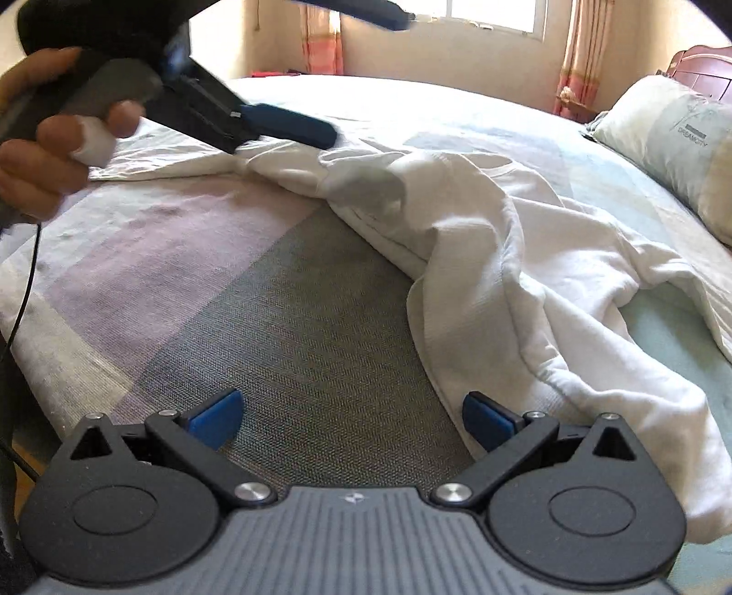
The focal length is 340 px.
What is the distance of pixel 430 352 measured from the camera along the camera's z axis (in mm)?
160

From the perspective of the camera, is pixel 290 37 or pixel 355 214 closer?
pixel 355 214

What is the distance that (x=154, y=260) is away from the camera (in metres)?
0.226

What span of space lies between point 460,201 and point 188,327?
0.539 feet

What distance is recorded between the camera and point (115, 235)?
25.9 cm

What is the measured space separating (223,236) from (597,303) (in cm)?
26.8

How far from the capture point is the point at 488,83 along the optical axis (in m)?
1.786

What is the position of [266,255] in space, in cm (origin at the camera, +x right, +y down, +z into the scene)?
(-6.2, -4.2, 23.0)

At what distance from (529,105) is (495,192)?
2351 mm

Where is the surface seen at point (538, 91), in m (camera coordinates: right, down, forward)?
(1.212, -1.483, 1.662)

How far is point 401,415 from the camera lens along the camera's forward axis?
147 millimetres

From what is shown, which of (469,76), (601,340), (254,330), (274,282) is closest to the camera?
(601,340)

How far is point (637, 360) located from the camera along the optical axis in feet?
0.357

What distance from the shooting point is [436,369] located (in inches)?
6.20

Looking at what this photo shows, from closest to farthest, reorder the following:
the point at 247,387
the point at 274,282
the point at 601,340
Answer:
the point at 601,340
the point at 247,387
the point at 274,282

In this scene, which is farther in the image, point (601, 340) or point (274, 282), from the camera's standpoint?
point (274, 282)

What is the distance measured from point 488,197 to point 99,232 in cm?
34.4

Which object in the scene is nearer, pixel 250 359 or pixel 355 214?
pixel 250 359

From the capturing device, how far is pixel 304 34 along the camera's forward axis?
1929mm

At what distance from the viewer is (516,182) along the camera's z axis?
0.294 m

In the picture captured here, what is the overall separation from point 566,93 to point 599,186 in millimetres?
1691

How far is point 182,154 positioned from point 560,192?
0.516m

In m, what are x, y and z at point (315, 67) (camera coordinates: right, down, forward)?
(-0.302, -1.886, 2.088)
